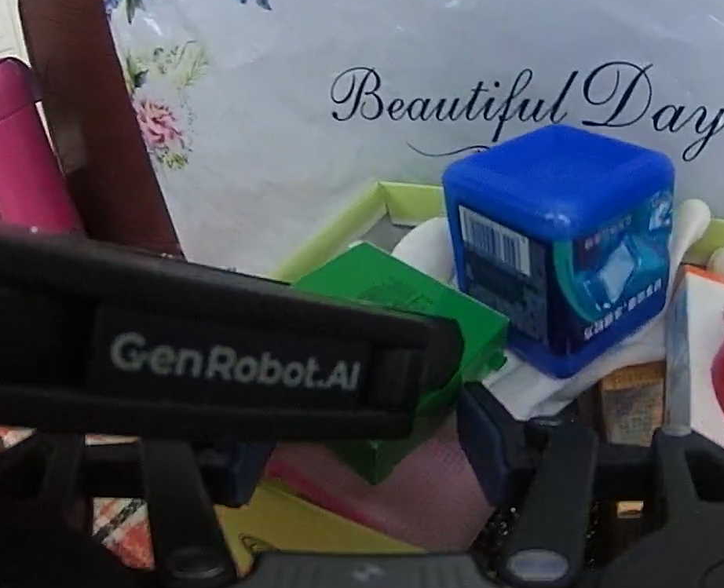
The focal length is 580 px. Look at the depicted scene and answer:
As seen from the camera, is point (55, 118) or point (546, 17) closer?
point (546, 17)

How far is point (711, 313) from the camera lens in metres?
0.151

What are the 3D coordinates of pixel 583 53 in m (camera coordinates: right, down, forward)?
(0.082, -0.087, 0.191)

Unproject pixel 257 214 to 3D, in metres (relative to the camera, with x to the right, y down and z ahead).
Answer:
(-0.061, -0.046, 0.336)

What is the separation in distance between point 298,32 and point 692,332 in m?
0.209

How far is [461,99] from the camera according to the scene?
229 mm

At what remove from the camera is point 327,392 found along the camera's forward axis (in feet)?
0.248

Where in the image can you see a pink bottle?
(10, 136)

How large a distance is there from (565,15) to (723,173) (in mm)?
83

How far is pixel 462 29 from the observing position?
0.211m

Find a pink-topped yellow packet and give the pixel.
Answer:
(380, 489)

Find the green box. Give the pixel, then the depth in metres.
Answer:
(416, 283), 0.175 metres

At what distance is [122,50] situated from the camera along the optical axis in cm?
31.9

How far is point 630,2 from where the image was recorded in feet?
0.561

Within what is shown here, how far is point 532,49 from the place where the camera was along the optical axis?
0.659 feet

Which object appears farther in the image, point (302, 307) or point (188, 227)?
point (188, 227)

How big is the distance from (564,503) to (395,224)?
21.0 centimetres

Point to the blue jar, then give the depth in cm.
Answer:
(561, 246), 13.9 cm

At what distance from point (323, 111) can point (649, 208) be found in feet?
0.553

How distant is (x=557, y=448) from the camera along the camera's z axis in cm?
9.0

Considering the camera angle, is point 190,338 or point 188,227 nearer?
point 190,338
